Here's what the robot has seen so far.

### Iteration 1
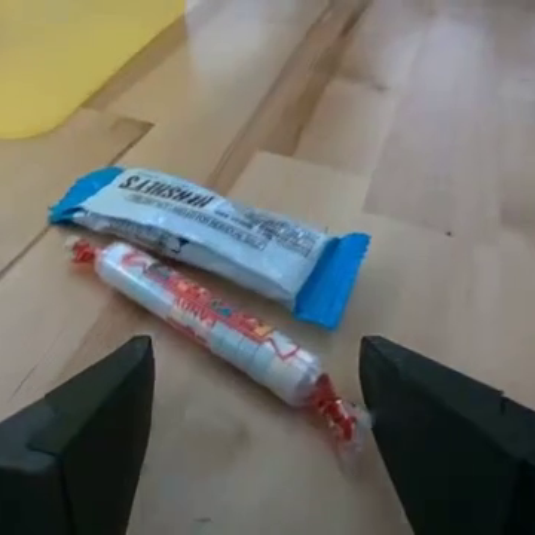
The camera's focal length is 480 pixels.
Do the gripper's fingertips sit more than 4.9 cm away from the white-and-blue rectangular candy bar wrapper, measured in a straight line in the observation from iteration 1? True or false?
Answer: false

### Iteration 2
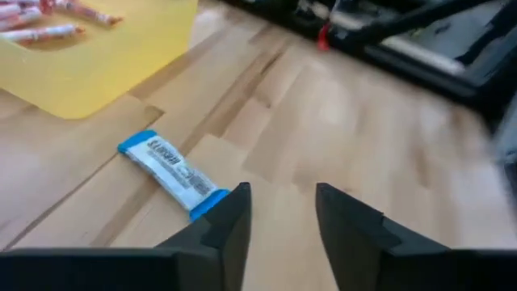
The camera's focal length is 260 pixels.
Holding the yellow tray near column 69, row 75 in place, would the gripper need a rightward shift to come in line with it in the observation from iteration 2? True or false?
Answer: false
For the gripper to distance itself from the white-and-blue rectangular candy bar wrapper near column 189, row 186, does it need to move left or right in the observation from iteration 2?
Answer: right
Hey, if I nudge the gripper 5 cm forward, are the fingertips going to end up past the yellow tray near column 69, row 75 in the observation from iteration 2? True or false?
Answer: false
